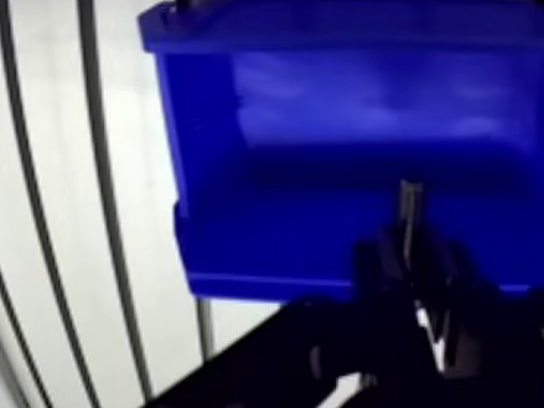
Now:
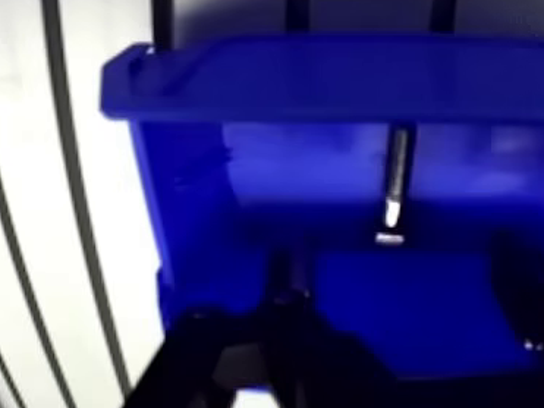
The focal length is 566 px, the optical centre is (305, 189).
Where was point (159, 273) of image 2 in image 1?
[176, 209]
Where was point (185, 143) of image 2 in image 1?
[203, 86]
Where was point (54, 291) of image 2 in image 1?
[71, 240]
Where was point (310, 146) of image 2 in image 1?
[310, 91]
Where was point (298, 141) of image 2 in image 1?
[300, 88]
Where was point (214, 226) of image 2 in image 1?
[226, 164]
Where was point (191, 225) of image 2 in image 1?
[206, 161]
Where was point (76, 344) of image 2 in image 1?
[89, 293]
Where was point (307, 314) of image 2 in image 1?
on the gripper
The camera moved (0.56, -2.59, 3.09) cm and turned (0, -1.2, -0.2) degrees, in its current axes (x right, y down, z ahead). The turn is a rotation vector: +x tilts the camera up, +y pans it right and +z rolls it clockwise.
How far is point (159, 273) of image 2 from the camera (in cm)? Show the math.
In image 1: (176, 209)
Lens distortion: too large to triangulate
Depth ≈ 21.5 cm
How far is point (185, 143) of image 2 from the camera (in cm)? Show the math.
In image 1: (203, 86)
Lens distortion: small
Without the rotation = (203, 86) rotated by (0, 1.2, 0.2) degrees = (216, 86)
Shift in y = 86 − 143 = -57 px
Pixels from centre = 86 − 189 = -103 px
Depth = (focal length × move down − pixels from centre × move ahead) ÷ shift = (566 × (-2.59) − (-103) × 3.09) ÷ (-57) = (-1465.94 − (-318.27)) ÷ (-57) = -1147.67 ÷ (-57) = 20.1 cm
